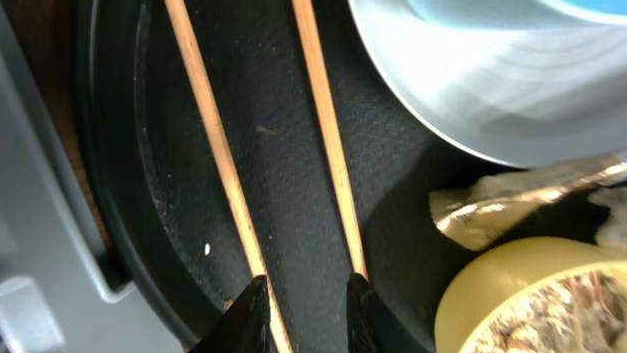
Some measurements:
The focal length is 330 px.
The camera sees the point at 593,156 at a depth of 0.133m.
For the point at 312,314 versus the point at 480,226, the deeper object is the point at 312,314.
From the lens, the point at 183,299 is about 0.167m away.
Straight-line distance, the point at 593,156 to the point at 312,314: 0.151m.
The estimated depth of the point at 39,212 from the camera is 0.119m.
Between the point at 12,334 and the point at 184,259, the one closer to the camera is the point at 12,334.
